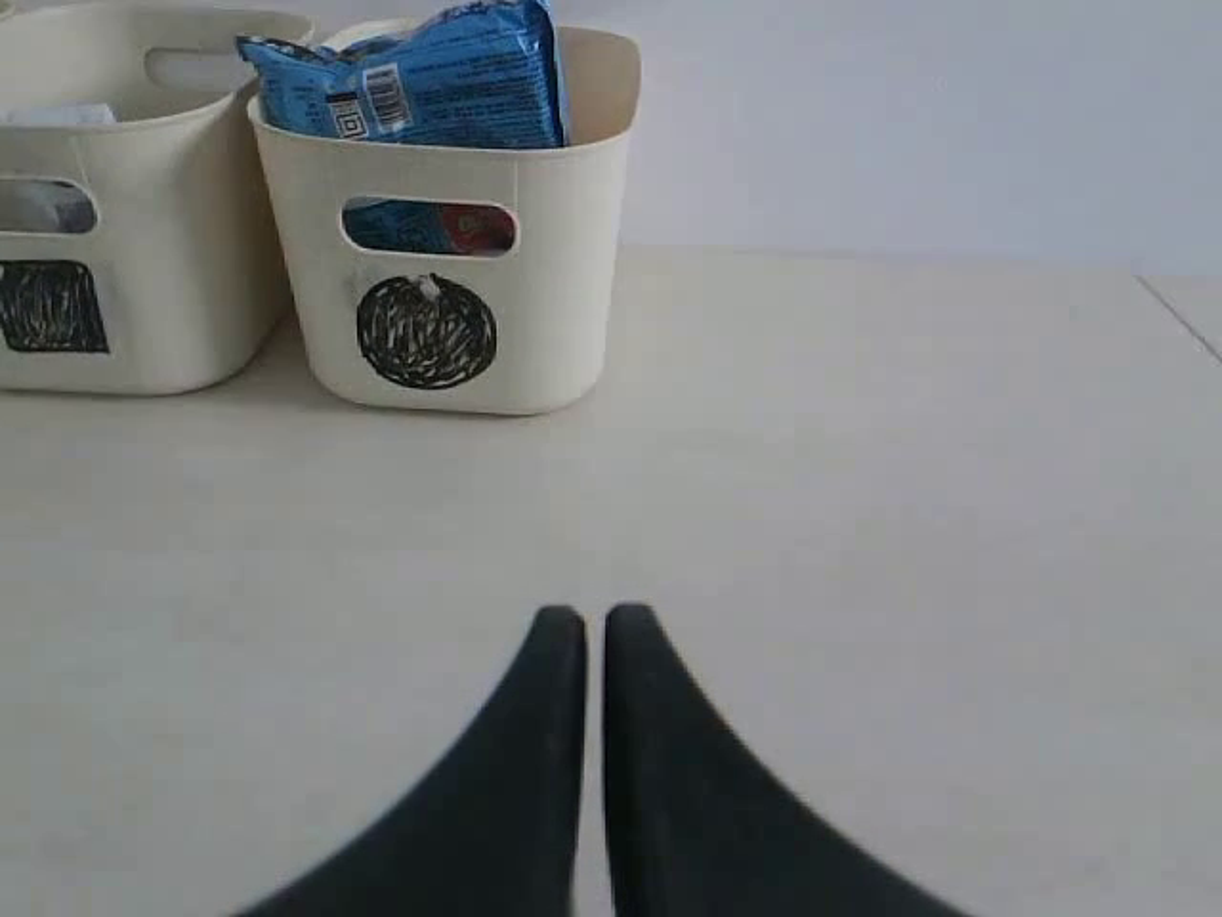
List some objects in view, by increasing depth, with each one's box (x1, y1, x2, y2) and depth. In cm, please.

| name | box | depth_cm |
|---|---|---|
| blue snack bag | [237, 0, 569, 254] | 42.4 |
| white plastic bin | [248, 29, 642, 415] | 44.6 |
| white plastic bin | [0, 4, 311, 394] | 44.9 |

